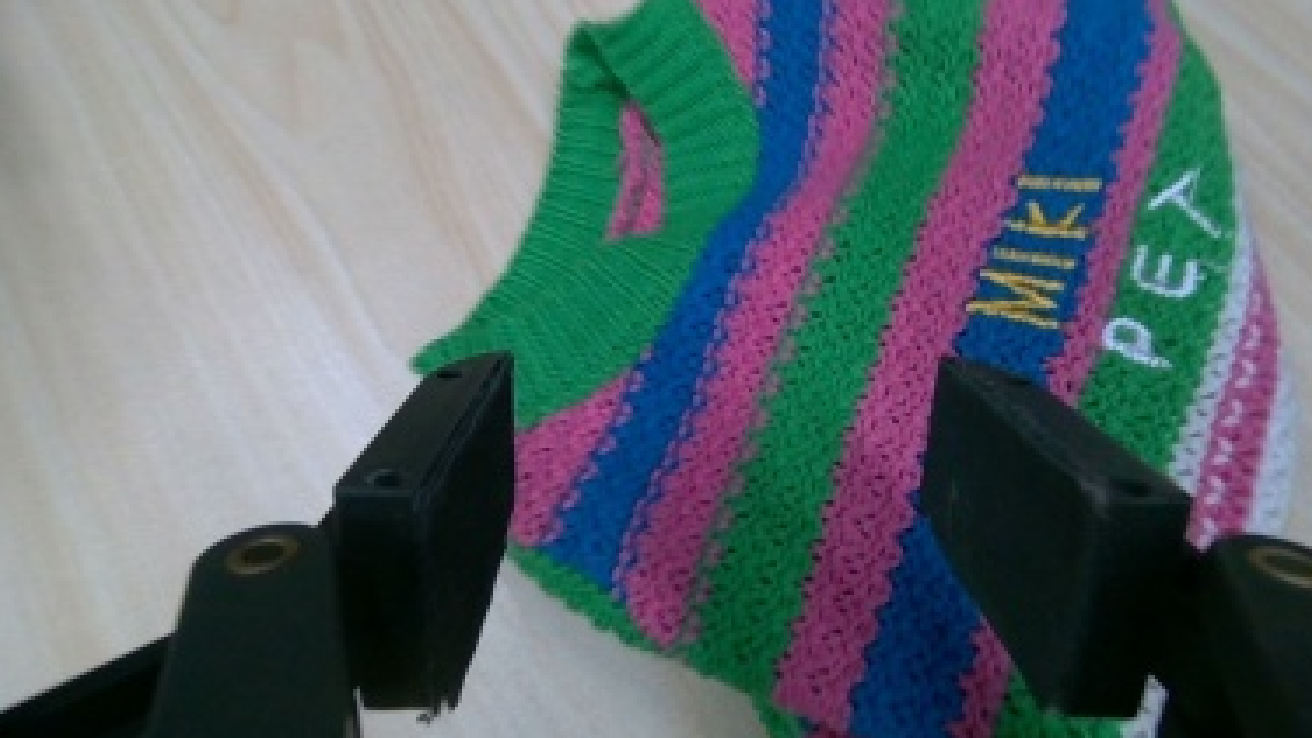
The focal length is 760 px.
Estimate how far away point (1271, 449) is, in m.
0.111
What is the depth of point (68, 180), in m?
0.210
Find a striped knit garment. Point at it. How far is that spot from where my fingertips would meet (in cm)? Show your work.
Where the fingertips would meet: pixel (706, 394), depth ≈ 11.2 cm
Striped knit garment: pixel (890, 173), depth ≈ 15.2 cm
Ahead = object depth − fingertip depth = 15.2 − 11.2 = 4.0 cm
Right of the fingertips ≈ 4.0 cm
Down from the fingertips ≈ -4.2 cm
Distance = √(ahead² + right² + down²) = √(4.0² + 4.0² + (-4.2)²) = 7.0 cm
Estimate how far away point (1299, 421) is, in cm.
15.0
